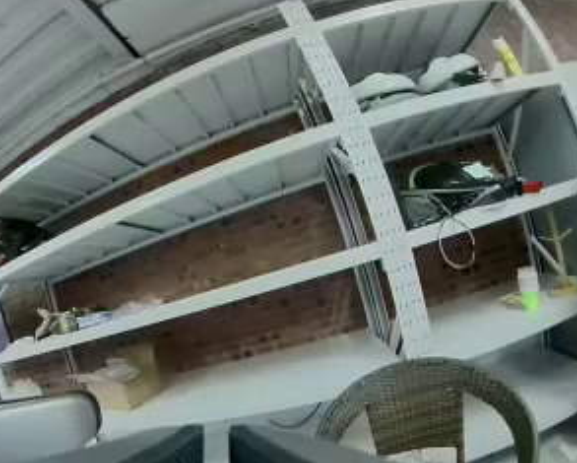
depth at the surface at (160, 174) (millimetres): 1699
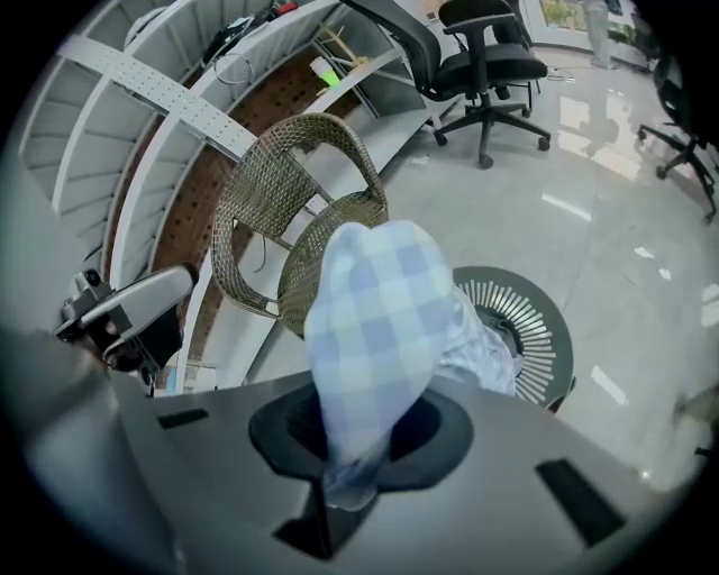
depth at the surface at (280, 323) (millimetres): 1152
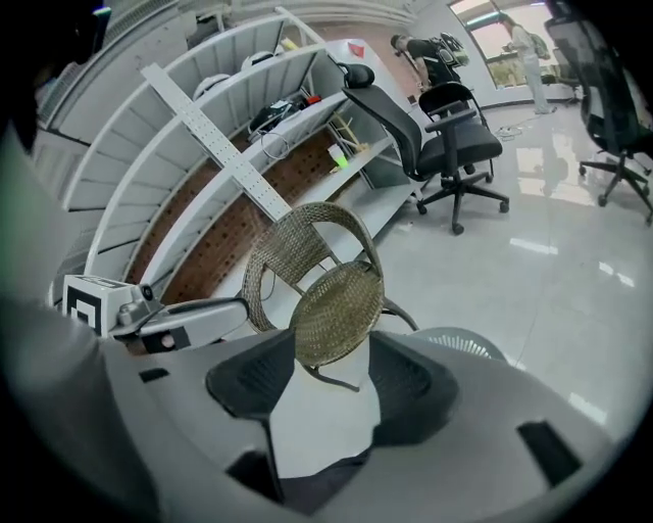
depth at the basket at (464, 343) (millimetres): 320
